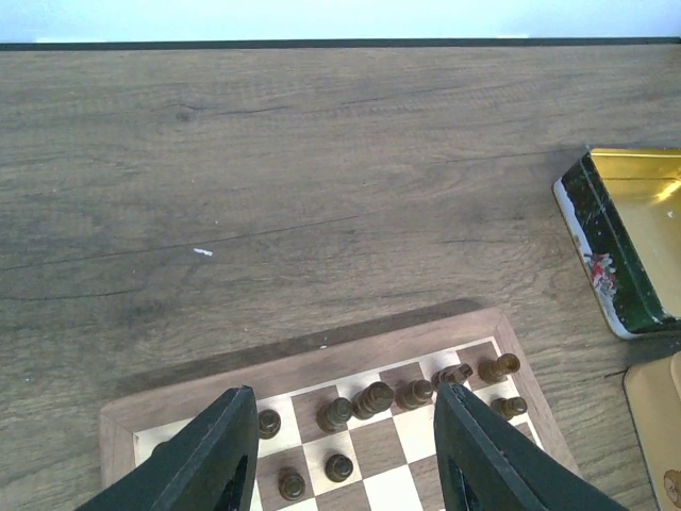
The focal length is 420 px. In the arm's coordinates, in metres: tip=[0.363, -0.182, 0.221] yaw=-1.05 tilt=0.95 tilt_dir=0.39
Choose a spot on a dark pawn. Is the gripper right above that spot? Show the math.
Dark pawn: pixel (338, 467)
Where the gripper would land: (295, 457)
Gap right in the picture: about 0.024 m
Gap up in the picture: about -0.006 m
Picture right, in the arm's axes = (cos(yaw), sin(yaw)) = (cos(-1.05), sin(-1.05)) = (0.498, -0.867)
Picture up, in the arm's axes = (-sin(yaw), cos(yaw)) = (0.867, 0.498)
Move = gap right * picture right + gap up * picture up = 0.024 * (0.498, -0.867) + (-0.006) * (0.867, 0.498) = (0.007, -0.024) m
New position = tip + move = (0.363, -0.182) + (0.007, -0.024) = (0.370, -0.206) m
Length of the move = sqrt(0.007^2 + (-0.024)^2) = 0.025 m
Lined up (within 0.02 m)? 0.025 >= 0.02, so no
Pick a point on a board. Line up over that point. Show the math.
Board: pixel (388, 447)
Where the gripper would land: (295, 457)
Gap right in the picture: about 0.059 m
Gap up in the picture: about 0.006 m
Picture right, in the arm's axes = (cos(yaw), sin(yaw)) = (cos(-1.05), sin(-1.05)) = (0.498, -0.867)
Picture up, in the arm's axes = (-sin(yaw), cos(yaw)) = (0.867, 0.498)
Move = gap right * picture right + gap up * picture up = 0.059 * (0.498, -0.867) + 0.006 * (0.867, 0.498) = (0.035, -0.048) m
New position = tip + move = (0.363, -0.182) + (0.035, -0.048) = (0.398, -0.230) m
Length of the move = sqrt(0.035^2 + (-0.048)^2) = 0.059 m
Lined up already (within 0.02 m)? 0.059 >= 0.02, so no
